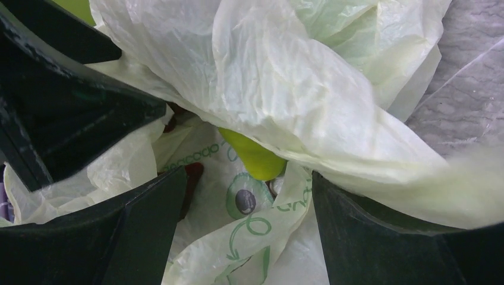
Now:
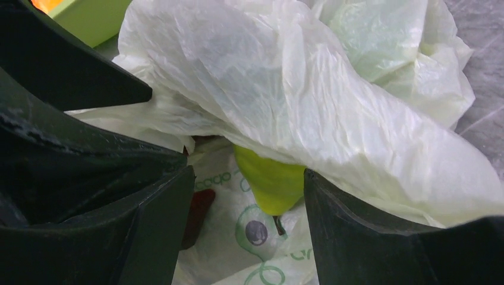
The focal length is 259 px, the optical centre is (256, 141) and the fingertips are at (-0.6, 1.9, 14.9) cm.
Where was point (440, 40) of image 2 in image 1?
out of view
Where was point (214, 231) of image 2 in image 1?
[205, 203]
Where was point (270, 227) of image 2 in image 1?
[258, 195]
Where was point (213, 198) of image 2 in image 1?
[201, 171]
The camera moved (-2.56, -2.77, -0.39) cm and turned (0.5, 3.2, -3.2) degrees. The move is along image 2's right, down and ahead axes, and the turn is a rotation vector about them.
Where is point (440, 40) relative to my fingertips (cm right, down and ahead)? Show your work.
Match in image 1: out of view, so can't triangulate
Depth by eye ≈ 17.6 cm
Right of the camera ≈ 12.7 cm
Down from the camera ≈ -7.0 cm
From the fingertips = (right, down, depth) - fingertips = (12.7, -7.0, 17.6) - (-0.6, 1.9, 14.9) = (13.3, -8.9, 2.7) cm
If I closed now, would that point be between the fingertips? no
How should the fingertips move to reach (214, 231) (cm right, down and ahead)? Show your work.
Match in image 1: (205, 203)
Lens distortion: small
With the camera's turn undone = (205, 203) rotated by (-0.5, -3.2, 3.2) degrees = (186, 203)
Parallax in x = 186 - 214 = -28 px
Pixels from centre = 186 - 256 = -70 px
Depth = (focal length · move right - pixels from centre · move ahead) / parallax = (259 · (-2.56) - (-70) · (-0.39)) / (-28) = (-663.04 - 27.3) / (-28) = -690.34 / (-28) = 24.7 cm
Right of the camera = (x - centre x) · depth / focal length = (214 - 256) · 24.7 / 259 = -4.0 cm
Down from the camera = (y - centre y) · depth / focal length = (231 - 141) · 24.7 / 259 = 8.6 cm
From the fingertips = (right, down, depth) - fingertips = (-4.0, 8.6, 24.7) - (-0.6, 1.9, 14.9) = (-3.4, 6.7, 9.8) cm
If I closed now, would that point be between the fingertips? no
